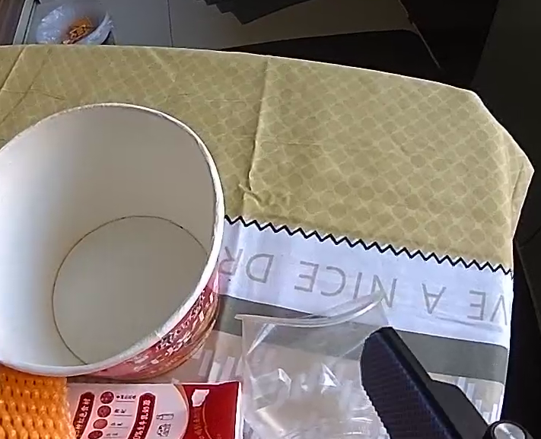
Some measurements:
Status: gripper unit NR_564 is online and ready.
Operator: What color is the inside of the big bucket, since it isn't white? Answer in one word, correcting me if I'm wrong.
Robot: White
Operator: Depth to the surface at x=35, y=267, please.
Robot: About 25.8 cm
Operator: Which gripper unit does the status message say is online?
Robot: The gripper unit that is online is NR_564.
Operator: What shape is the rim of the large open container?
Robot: Round, like a circle
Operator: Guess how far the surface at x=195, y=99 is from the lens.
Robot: About 35.1 cm
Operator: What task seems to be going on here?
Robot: Someone or a robot seems to be handling or tidying food packaging on a table.
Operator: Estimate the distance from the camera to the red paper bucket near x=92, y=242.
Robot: About 29.2 cm
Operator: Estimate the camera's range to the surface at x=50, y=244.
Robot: About 26.6 cm
